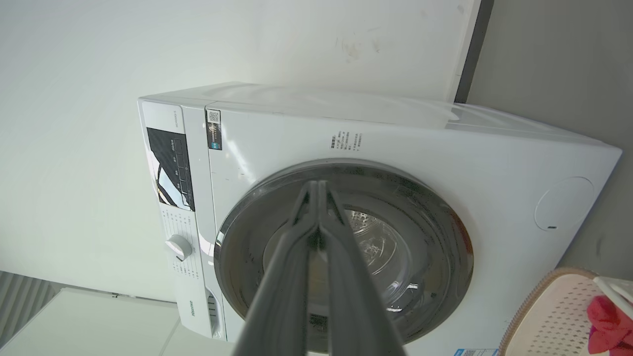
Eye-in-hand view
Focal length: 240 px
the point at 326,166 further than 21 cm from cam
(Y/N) Y
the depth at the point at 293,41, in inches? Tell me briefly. From the lens, the point at 293,41 is about 34.0 in away.
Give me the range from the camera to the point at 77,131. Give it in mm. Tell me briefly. The point at 77,131 sits 1037 mm from the camera.
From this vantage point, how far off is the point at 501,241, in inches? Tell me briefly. From the viewpoint of this photo, the point at 501,241 is 18.0 in away.
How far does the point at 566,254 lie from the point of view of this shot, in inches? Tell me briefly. The camera is separated from the point at 566,254 by 18.6 in.
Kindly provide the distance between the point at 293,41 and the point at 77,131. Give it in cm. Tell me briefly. The estimated distance from the point at 77,131 to the point at 293,41 is 102.0 cm.
